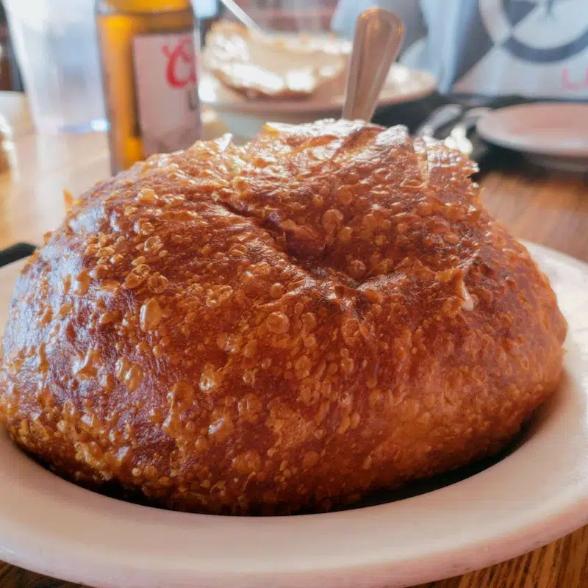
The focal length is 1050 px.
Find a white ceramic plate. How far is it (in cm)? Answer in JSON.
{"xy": [304, 109], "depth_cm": 92.4}
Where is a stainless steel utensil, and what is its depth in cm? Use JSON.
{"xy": [370, 61], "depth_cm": 62.3}
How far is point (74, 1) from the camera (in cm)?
101.8
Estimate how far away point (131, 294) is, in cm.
49.8
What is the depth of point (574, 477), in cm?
48.4
